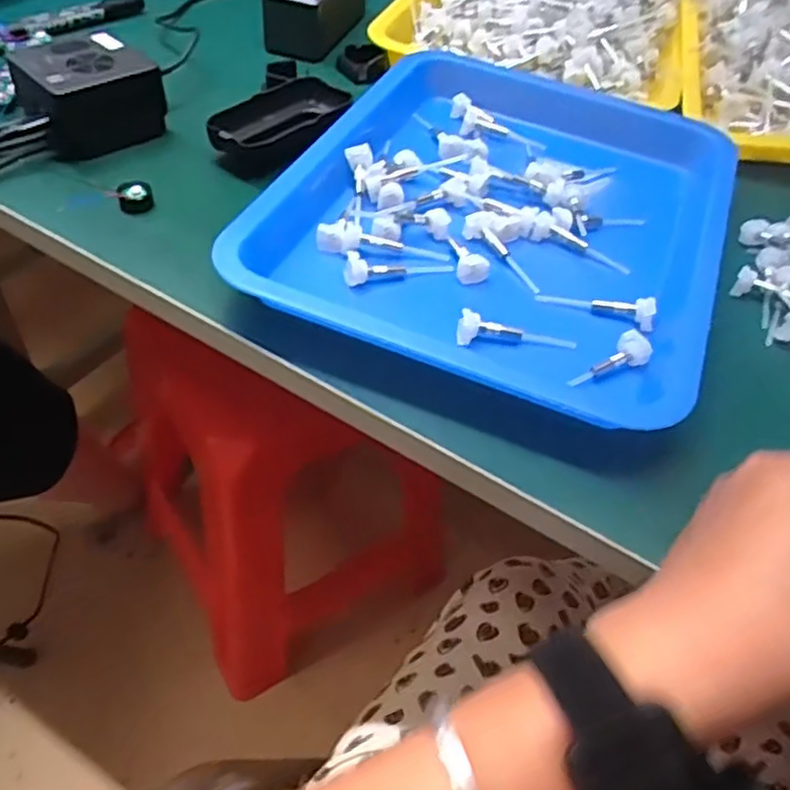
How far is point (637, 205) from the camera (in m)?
0.442
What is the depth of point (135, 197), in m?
0.449
